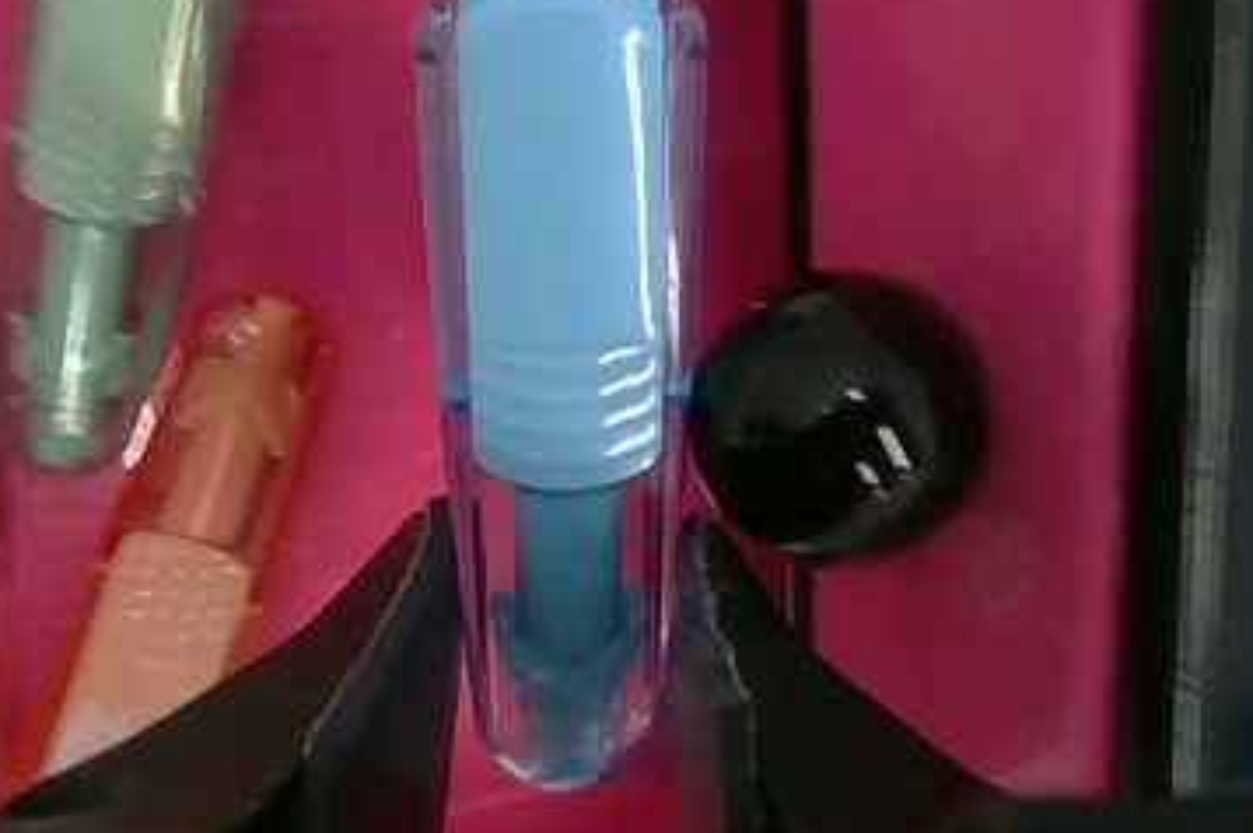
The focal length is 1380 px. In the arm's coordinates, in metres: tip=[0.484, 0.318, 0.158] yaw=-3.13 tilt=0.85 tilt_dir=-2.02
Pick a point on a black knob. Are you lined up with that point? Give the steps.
Black knob: at (841, 400)
Spot straight below the gripper: (569, 540)
Gap right in the image ~ 0.015 m
Gap up in the image ~ 0.019 m
Image right, in the arm's axes = (cos(yaw), sin(yaw)) = (cos(-3.13), sin(-3.13)) = (-1.000, -0.012)
Image up, in the arm's axes = (-sin(yaw), cos(yaw)) = (0.012, -1.000)
Move = gap right * image right + gap up * image up = 0.015 * (-1.000, -0.012) + 0.019 * (0.012, -1.000) = (-0.015, -0.019) m
New position = tip + move = (0.484, 0.318) + (-0.015, -0.019) = (0.469, 0.299) m
Distance to move = sqrt((-0.015)**2 + (-0.019)**2) = 0.024 m
Lined up (within 0.02 m)? 0.024 >= 0.02, so no
